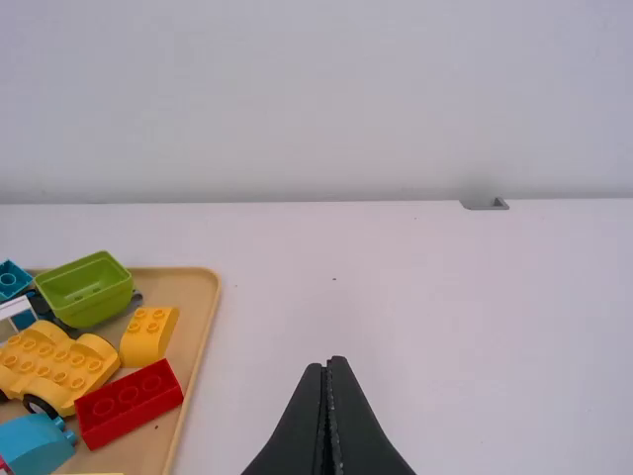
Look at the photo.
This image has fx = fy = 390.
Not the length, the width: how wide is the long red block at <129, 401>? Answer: Looks like 3.7 cm.
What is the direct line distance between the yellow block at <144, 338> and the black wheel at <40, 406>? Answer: Around 7.9 cm, point to point.
